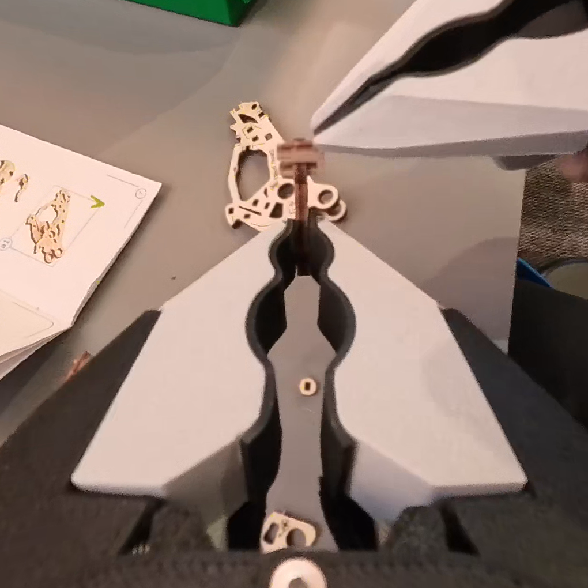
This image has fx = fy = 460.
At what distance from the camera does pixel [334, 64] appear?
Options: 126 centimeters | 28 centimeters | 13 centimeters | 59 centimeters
28 centimeters
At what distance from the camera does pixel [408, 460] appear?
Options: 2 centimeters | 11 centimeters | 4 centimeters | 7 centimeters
7 centimeters
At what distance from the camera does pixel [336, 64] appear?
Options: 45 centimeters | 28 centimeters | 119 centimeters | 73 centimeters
28 centimeters
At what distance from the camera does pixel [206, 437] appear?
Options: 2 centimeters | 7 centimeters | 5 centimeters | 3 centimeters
7 centimeters
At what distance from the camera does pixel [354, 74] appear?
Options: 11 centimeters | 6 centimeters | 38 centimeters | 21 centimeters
11 centimeters
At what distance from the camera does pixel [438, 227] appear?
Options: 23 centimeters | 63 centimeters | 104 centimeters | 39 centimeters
23 centimeters
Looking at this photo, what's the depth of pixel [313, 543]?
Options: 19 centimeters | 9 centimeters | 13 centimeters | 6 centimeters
19 centimeters
